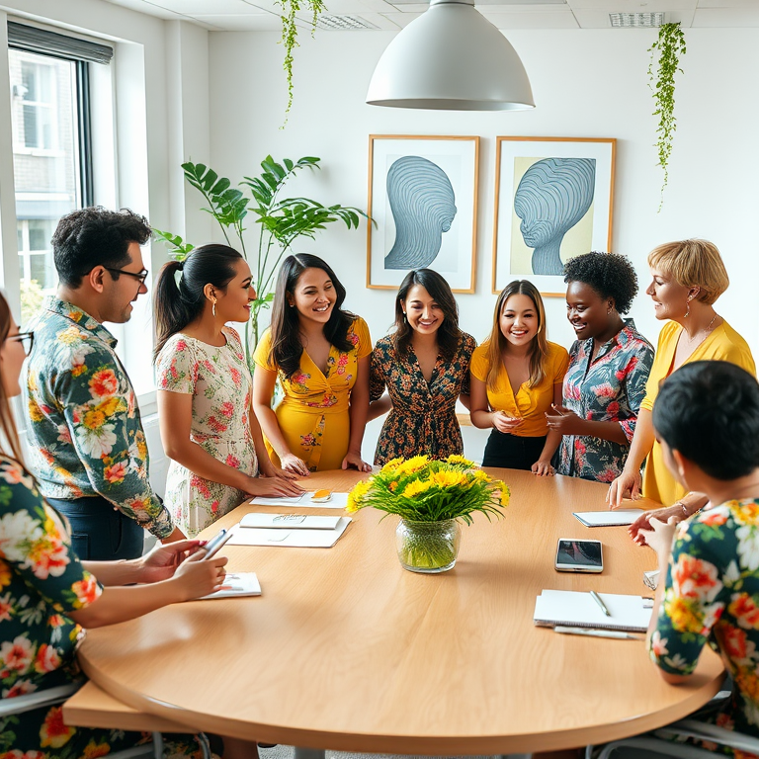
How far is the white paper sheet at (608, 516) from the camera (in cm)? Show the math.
Edge pixels: (574, 515), (644, 512)
True size ≈ 20.3 cm
Size in the image = √((644 − 574)² + (515 − 512)²) = 70 px
Focal length ≈ 880 px
Depth = focal length × true size ÷ size in the image = 880 × 20.3 ÷ 70 = 255.2 cm
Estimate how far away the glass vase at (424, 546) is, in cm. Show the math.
Edge pixels: (396, 546), (459, 546)
True size ≈ 15.0 cm
Size in the image = 459 − 396 = 63 px
Depth = focal length × true size ÷ size in the image = 880 × 15.0 ÷ 63 = 209.5 cm
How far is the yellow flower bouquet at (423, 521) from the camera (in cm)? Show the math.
Edge pixels: (405, 569), (497, 479)
True size ≈ 29.7 cm
Size in the image = √((497 − 405)² + (569 − 479)²) = 129 px
Depth = focal length × true size ÷ size in the image = 880 × 29.7 ÷ 129 = 202.6 cm
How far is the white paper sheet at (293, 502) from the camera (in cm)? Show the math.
Edge pixels: (251, 500), (347, 499)
True size ≈ 29.0 cm
Size in the image = √((347 − 251)² + (500 − 499)²) = 96 px
Depth = focal length × true size ÷ size in the image = 880 × 29.0 ÷ 96 = 265.8 cm
